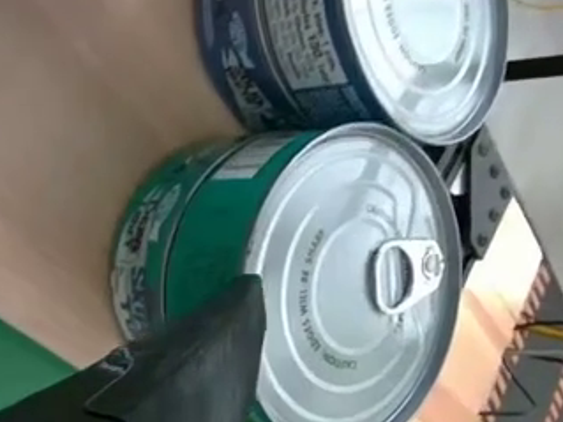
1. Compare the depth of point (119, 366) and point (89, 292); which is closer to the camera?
point (119, 366)
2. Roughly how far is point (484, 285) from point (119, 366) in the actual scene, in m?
0.350
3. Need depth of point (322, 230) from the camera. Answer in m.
0.139
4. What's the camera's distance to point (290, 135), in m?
0.151
